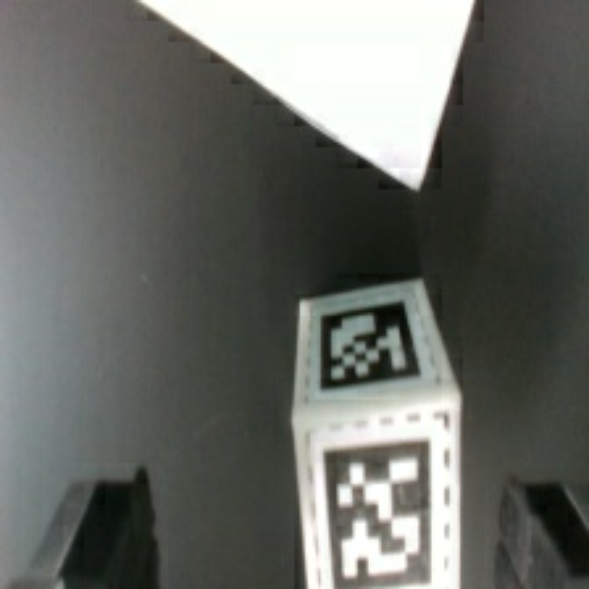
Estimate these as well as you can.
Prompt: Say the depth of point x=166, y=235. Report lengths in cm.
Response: Close to 10.4 cm.

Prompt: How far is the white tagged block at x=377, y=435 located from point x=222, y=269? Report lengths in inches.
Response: It comes to 1.9 in.

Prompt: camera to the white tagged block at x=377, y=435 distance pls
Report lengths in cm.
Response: It's about 7.8 cm away.

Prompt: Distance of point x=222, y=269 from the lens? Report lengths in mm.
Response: Around 105 mm.

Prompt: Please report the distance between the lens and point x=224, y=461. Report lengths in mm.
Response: Close to 118 mm.

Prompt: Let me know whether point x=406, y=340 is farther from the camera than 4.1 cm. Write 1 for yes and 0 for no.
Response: 1

